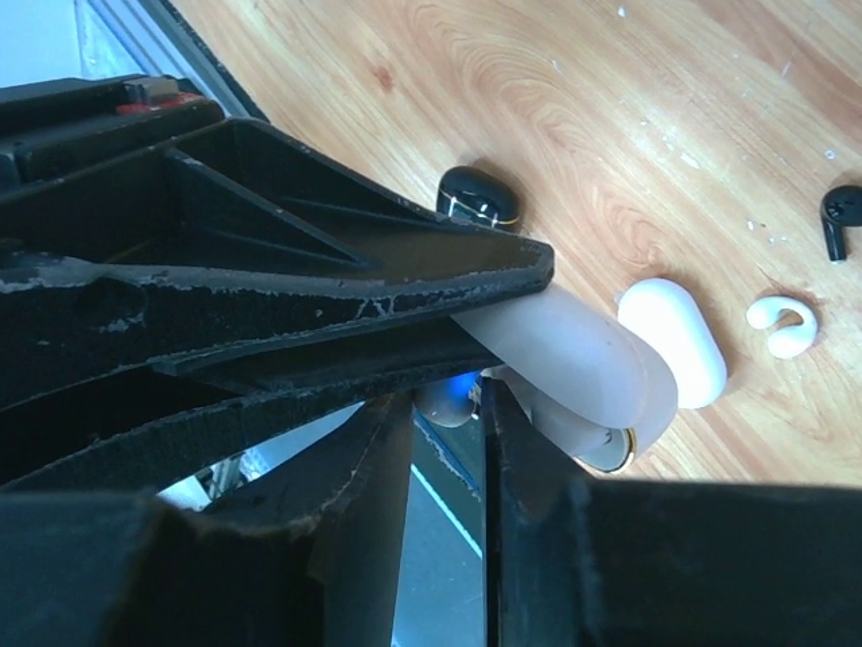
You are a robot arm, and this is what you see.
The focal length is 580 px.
> Is the tiny white earbud at (791, 340) within a radius of 0.31 meters around the gripper fingertips? Return a boolean.
True
